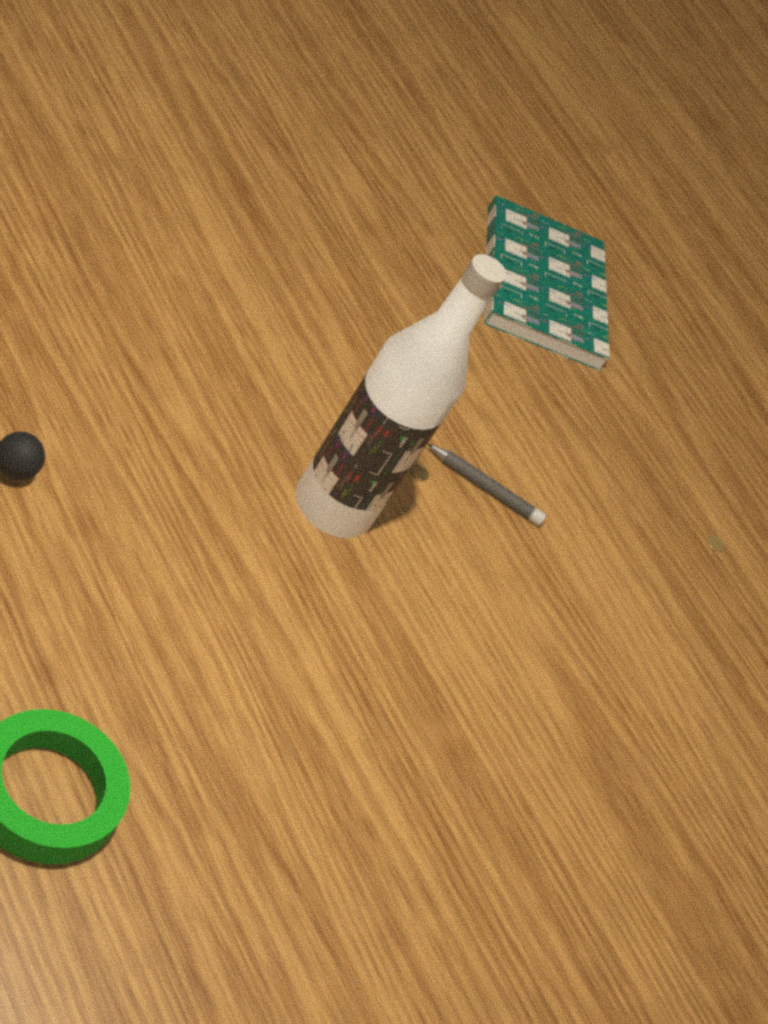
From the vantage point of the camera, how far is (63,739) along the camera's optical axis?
127.0cm

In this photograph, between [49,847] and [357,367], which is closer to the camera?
[49,847]

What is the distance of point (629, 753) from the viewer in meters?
1.534

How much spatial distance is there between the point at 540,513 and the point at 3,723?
24.02 inches

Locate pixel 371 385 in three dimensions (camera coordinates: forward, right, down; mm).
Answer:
(1444, -10, -104)

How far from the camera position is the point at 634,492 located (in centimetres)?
176.9

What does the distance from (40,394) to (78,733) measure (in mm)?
355

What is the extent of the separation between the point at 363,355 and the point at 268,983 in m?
0.688

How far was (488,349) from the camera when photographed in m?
1.813

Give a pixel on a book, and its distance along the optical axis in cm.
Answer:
(548, 283), 190.1 cm

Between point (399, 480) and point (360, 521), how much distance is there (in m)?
0.056

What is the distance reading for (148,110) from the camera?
71.54 inches

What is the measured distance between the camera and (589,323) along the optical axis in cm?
188.7

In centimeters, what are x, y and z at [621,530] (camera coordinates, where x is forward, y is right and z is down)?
(172.2, 23.4, 1.8)

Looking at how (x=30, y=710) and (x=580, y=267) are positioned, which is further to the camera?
(x=580, y=267)

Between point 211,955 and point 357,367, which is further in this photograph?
point 357,367

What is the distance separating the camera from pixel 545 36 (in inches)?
90.24

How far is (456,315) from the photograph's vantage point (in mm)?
1386
